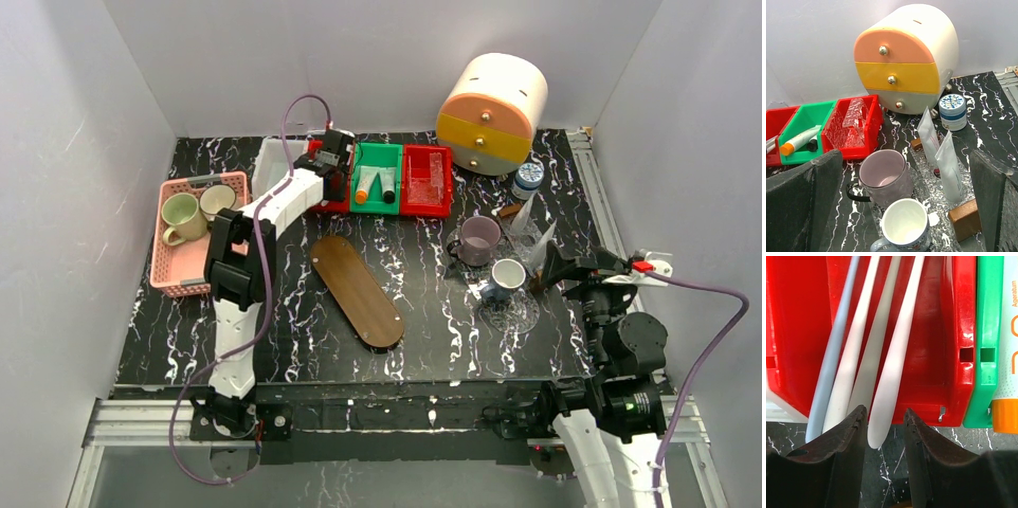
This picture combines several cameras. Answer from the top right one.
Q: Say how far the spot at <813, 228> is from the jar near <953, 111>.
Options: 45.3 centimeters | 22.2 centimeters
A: 45.3 centimeters
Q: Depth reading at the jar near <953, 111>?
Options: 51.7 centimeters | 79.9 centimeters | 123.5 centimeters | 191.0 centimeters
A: 51.7 centimeters
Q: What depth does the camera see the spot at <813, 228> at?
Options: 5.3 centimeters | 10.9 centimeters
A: 10.9 centimeters
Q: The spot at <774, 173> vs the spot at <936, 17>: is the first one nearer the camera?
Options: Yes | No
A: No
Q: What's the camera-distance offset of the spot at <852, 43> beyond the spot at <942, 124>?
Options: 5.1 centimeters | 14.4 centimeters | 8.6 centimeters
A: 14.4 centimeters
